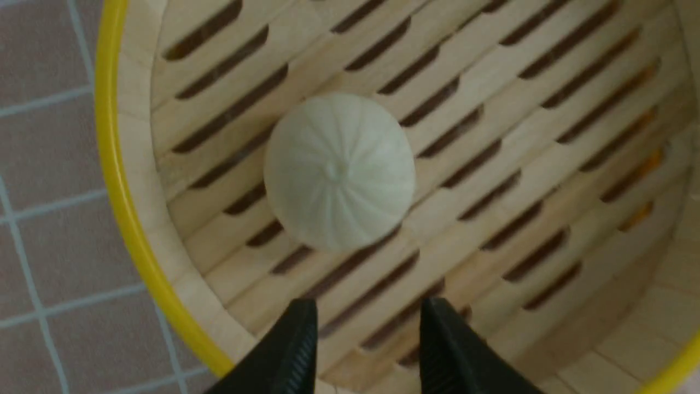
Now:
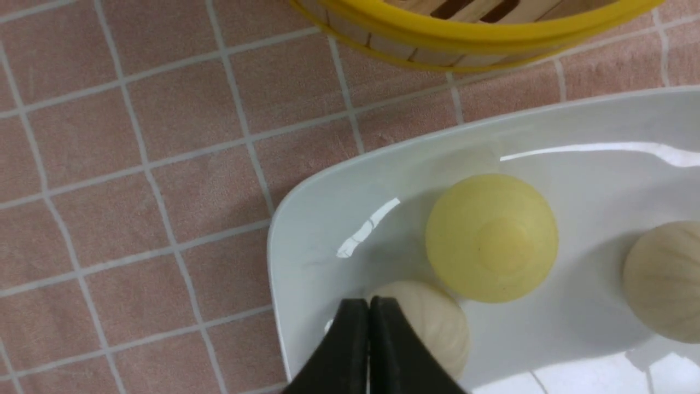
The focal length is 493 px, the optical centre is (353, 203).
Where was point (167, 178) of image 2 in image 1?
out of view
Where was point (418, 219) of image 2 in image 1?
out of view
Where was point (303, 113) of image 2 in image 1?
out of view
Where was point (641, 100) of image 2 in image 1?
out of view
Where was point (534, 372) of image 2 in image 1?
out of view
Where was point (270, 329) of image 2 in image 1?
out of view
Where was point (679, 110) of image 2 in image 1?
out of view
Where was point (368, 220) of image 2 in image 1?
out of view
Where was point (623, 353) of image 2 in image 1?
out of view
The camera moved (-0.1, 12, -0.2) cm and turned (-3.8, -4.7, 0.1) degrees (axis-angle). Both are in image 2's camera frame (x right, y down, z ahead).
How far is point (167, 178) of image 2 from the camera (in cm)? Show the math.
Same point in image 1: out of view, so can't triangulate
Depth ≈ 23.0 cm
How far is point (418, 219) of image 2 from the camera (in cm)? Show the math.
Same point in image 1: out of view, so can't triangulate
Depth ≈ 23.0 cm
